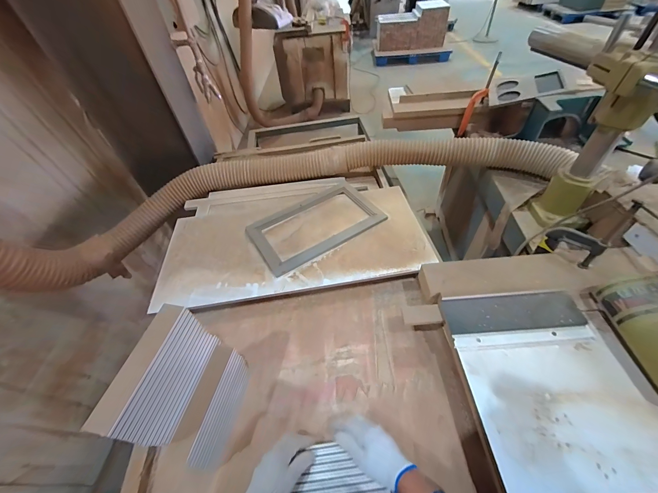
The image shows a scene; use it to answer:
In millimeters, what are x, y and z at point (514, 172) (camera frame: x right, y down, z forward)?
(689, -274, 1027)

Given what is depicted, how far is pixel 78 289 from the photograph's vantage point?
1.08 metres

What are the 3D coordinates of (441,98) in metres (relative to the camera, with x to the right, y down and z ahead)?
(0.519, -0.686, 1.283)

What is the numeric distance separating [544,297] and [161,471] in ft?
2.99

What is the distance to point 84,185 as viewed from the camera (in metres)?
1.44

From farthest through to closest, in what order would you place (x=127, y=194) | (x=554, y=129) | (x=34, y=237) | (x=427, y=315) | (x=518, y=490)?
1. (x=127, y=194)
2. (x=554, y=129)
3. (x=34, y=237)
4. (x=427, y=315)
5. (x=518, y=490)

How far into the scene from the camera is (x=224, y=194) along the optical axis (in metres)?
1.16

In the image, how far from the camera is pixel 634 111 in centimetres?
61.0

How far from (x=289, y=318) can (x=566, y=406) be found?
63.2 cm

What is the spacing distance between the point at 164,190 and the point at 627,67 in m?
1.39

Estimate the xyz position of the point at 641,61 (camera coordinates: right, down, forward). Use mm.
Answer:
(639, -378, 566)

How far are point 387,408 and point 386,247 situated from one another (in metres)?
0.44

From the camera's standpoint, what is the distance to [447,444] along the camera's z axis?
577 millimetres

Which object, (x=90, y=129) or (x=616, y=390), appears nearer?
(x=616, y=390)

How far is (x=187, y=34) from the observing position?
3.770ft

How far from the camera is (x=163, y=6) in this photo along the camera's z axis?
1.07 meters

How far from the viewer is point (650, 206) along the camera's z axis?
2.452ft

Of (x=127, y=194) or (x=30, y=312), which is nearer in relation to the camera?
(x=30, y=312)

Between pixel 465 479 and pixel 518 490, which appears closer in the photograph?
pixel 518 490

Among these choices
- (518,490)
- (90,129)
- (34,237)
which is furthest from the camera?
(90,129)

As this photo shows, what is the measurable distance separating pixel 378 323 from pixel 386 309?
0.05m

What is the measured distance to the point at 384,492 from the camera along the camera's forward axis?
19.63 inches

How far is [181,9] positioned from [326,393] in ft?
4.85
